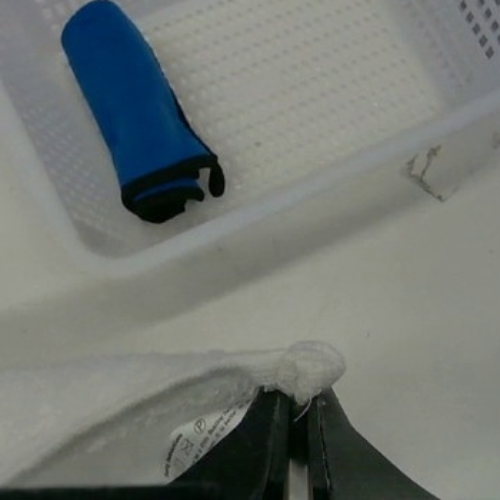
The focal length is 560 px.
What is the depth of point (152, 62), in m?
0.401
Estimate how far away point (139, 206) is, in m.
0.382
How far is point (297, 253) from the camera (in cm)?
43.0
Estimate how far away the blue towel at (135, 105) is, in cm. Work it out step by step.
Physical size ≈ 16.0 cm
Opposite edges: (88, 3), (183, 210)
Size in pixels = √((183 − 88)² + (210 − 3)²) = 228 px
Distance from the camera = focal length × physical size ÷ size in pixels = 560 × 16.0 ÷ 228 = 39.3 cm
